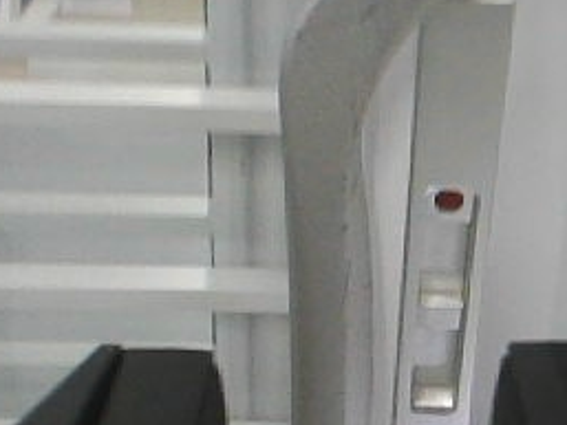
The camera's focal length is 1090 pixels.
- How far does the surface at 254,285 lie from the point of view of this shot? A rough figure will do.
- 357 millimeters
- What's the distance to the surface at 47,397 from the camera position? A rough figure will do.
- 110 millimeters
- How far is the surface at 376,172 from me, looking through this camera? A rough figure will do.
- 329 millimeters
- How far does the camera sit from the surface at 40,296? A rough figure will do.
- 380 millimeters
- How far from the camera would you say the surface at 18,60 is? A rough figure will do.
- 379 millimeters
